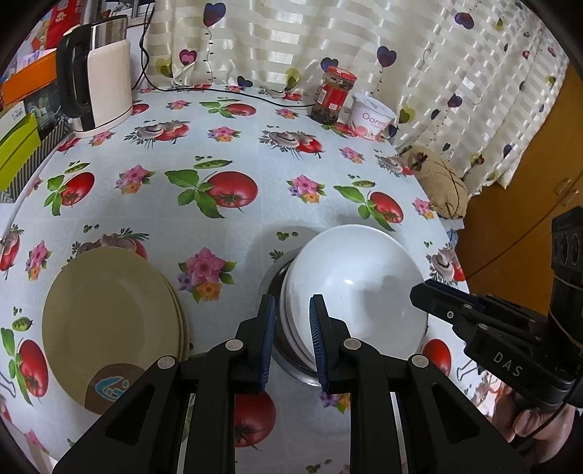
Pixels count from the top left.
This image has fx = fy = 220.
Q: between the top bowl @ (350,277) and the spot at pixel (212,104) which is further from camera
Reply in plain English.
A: For the top bowl @ (350,277) versus the spot at pixel (212,104), the deeper object is the spot at pixel (212,104).
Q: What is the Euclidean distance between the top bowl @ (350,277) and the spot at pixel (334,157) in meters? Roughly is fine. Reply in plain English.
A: From the top bowl @ (350,277) to the spot at pixel (334,157) it is 0.28 metres.
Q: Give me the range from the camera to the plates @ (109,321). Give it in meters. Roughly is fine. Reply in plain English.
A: In this image, the depth of the plates @ (109,321) is roughly 0.14 metres.
